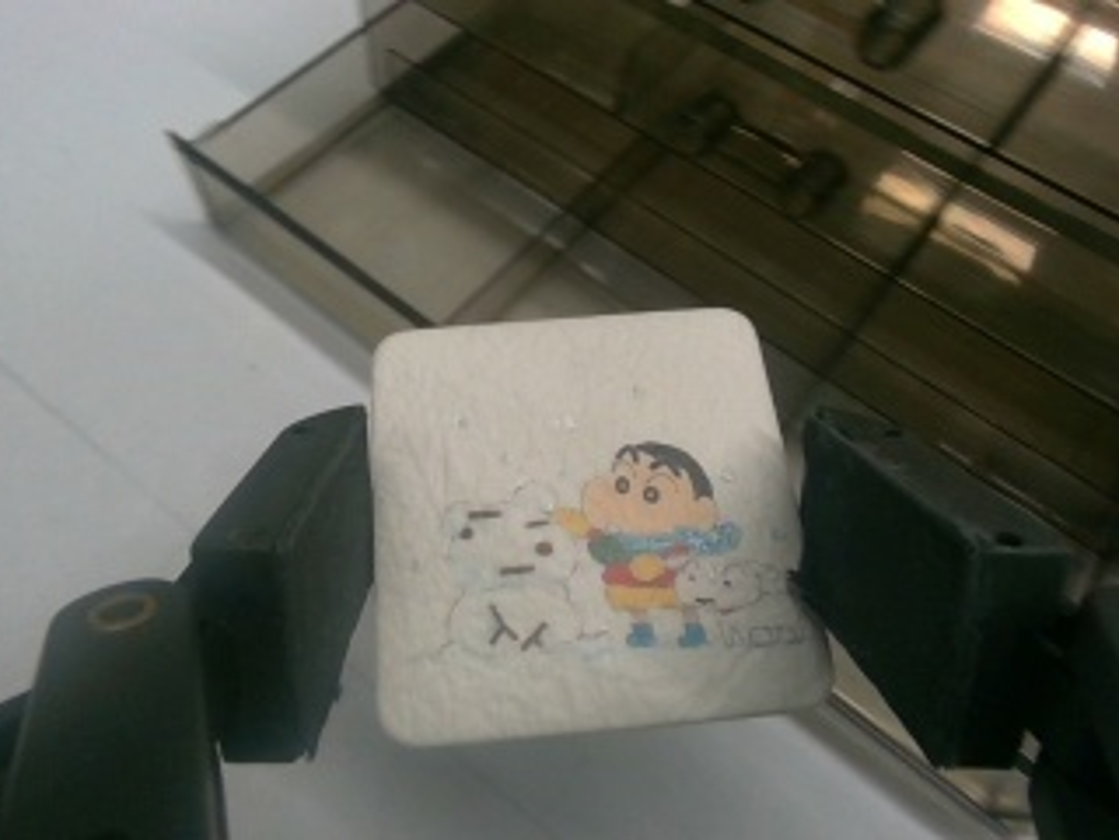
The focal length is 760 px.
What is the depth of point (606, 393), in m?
0.092
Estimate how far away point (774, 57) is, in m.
0.139
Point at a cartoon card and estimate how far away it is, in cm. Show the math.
Position in the image: (589, 519)
Opposite edges: (380, 541), (795, 506)
Size in the image = √((795 − 380)² + (541 − 506)²) = 416 px
Real size ≈ 4.8 cm
Depth = focal length × real size / size in the image = 760 × 4.8 / 416 = 8.8 cm
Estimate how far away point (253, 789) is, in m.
0.140
